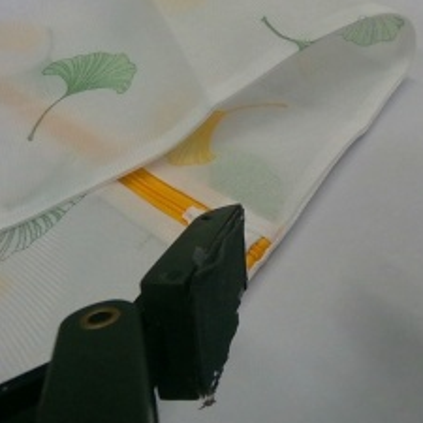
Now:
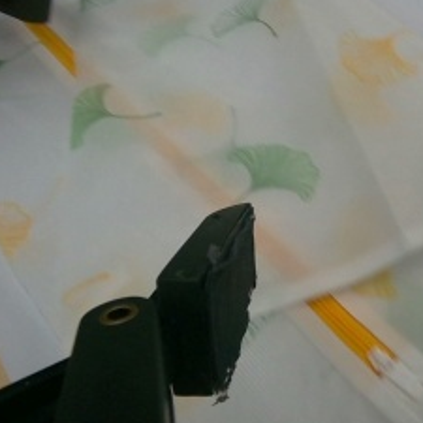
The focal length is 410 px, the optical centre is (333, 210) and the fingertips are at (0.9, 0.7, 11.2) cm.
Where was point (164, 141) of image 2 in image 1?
out of view
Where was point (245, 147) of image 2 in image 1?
[61, 60]
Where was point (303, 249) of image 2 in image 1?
[116, 134]
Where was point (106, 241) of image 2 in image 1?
out of view
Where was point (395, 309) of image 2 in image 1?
[214, 172]
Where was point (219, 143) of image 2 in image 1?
[32, 61]
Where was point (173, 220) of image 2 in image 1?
out of view
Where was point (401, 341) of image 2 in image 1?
[218, 197]
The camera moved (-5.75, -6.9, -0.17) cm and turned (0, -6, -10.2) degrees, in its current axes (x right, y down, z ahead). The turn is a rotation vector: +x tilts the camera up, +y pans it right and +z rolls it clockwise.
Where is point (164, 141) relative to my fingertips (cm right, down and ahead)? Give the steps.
In image 1: out of view, so can't triangulate
Estimated depth ≈ 24.2 cm
Right of the camera = (x − centre x) × depth / focal length = (164 − 333) × 24.2 / 410 = -10.0 cm
Down from the camera = (y − centre y) × depth / focal length = (141 − 210) × 24.2 / 410 = -4.1 cm
From the fingertips = (right, down, depth) − fingertips = (-10.0, -4.1, 24.2) − (0.9, 0.7, 11.2) = (-10.9, -4.8, 13.0) cm
Would the fingertips close on that exact spot? no
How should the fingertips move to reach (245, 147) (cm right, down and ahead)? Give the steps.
In image 1: (61, 60)
Lens distortion: small
Without the rotation = (61, 60) rotated by (0, 6, 10.2) degrees = (147, 29)
Parallax in y = 29 − 147 = -118 px
Pixels from centre = 29 − 210 = -181 px
Depth = (focal length × move down − pixels from centre × move ahead) / parallax = (410 × (-6.9) − (-181) × (-0.17)) / (-118) = (-2829 − 30.77) / (-118) = -2859.77 / (-118) = 24.2 cm
Right of the camera = (x − centre x) × depth / focal length = (245 − 333) × 24.2 / 410 = -5.2 cm
Down from the camera = (y − centre y) × depth / focal length = (147 − 210) × 24.2 / 410 = -3.7 cm
From the fingertips = (right, down, depth) − fingertips = (-5.2, -3.7, 24.2) − (0.9, 0.7, 11.2) = (-6.1, -4.4, 13.0) cm
Would the fingertips close on that exact spot? no
